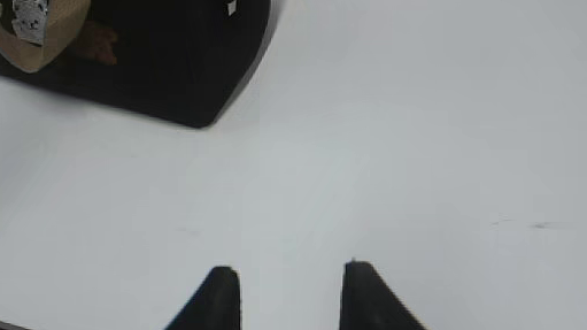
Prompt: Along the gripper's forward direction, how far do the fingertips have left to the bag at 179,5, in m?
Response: 0.244 m

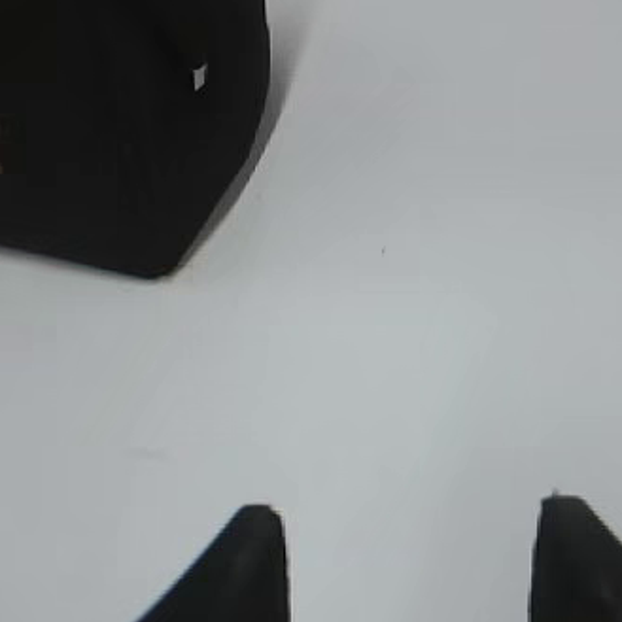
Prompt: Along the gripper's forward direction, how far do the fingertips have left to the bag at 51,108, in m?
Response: 0.261 m

